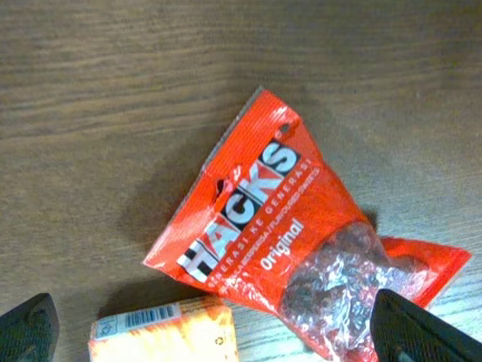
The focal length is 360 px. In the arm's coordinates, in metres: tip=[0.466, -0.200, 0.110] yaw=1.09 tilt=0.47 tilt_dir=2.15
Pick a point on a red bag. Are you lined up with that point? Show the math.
Red bag: pixel (268, 242)
Spot straight below the gripper: (169, 238)
Error right in the image ≈ 0.049 m
Error up in the image ≈ -0.001 m
Image right, in the arm's axes = (cos(yaw), sin(yaw)) = (cos(1.09), sin(1.09)) = (0.462, 0.887)
Image up, in the arm's axes = (-sin(yaw), cos(yaw)) = (-0.887, 0.462)
Move = error right · image right + error up · image up = 0.049 · (0.462, 0.887) + (-0.001) · (-0.887, 0.462) = (0.024, 0.043) m
Target = tip + move = (0.466, -0.200) + (0.024, 0.043) = (0.490, -0.157) m
Distance to move = √(0.024² + 0.043²) = 0.049 m
Lined up (within 0.02 m)? 0.049 ≥ 0.02, so no
